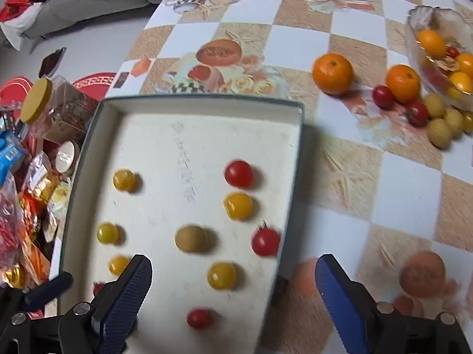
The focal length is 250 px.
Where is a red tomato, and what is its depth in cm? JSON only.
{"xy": [239, 174], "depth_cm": 18.7}
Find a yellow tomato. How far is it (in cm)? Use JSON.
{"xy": [239, 204], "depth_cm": 18.6}
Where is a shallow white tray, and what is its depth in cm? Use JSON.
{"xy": [179, 141], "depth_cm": 22.5}
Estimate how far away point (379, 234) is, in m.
0.171
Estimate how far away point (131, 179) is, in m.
0.218
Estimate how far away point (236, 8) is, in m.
0.248
